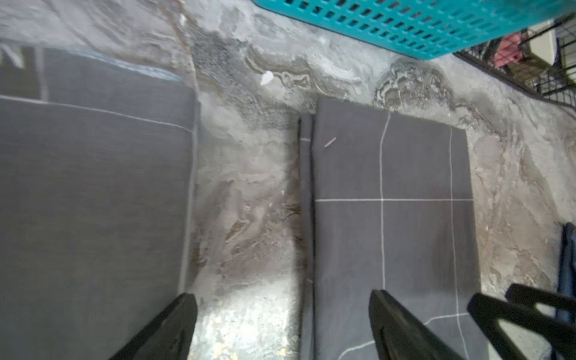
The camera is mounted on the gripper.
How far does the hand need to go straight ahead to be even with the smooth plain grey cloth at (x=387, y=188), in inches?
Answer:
3.5 inches
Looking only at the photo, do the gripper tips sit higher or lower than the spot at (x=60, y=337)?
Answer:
Higher
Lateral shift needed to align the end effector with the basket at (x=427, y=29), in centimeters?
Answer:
Right by 10.8 centimeters
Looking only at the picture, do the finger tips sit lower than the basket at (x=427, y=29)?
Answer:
Yes
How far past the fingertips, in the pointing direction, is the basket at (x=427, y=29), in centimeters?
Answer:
12.2 centimeters
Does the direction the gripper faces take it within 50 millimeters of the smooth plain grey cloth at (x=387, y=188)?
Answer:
No
